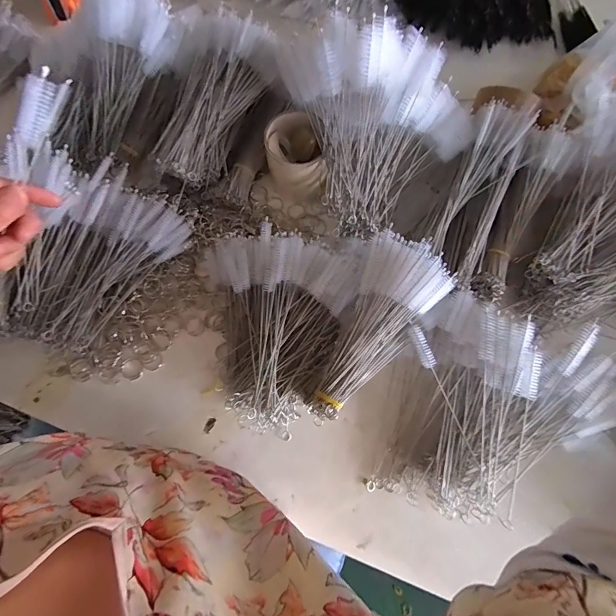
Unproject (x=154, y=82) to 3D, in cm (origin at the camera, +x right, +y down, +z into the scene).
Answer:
(-20.1, -29.6, 46.7)

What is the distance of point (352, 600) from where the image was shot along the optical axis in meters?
0.199

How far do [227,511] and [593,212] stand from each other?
1.586ft

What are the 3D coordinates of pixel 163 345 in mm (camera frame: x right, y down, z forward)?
(-179, 46, 447)

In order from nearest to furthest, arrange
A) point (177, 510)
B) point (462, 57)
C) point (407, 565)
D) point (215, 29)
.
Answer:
1. point (177, 510)
2. point (407, 565)
3. point (215, 29)
4. point (462, 57)

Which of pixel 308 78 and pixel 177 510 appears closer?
pixel 177 510

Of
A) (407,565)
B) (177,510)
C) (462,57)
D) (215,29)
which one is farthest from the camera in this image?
(462,57)

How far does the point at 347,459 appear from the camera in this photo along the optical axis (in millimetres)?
417

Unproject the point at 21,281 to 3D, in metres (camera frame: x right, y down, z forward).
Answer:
(-0.341, -0.031, 0.428)

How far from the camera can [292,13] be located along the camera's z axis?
0.572 meters

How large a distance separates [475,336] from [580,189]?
0.700 feet

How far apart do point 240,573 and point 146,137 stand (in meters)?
0.509

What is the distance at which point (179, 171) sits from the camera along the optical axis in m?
0.437

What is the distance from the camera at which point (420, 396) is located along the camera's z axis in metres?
0.419

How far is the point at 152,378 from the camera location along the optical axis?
439 millimetres

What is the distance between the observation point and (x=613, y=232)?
1.374ft

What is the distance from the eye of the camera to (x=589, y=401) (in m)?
0.375

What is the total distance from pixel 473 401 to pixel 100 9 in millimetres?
626

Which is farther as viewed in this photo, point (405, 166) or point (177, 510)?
point (405, 166)

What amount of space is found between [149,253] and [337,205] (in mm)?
243

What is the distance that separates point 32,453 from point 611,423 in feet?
1.782

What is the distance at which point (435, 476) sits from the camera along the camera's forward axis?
0.389 m
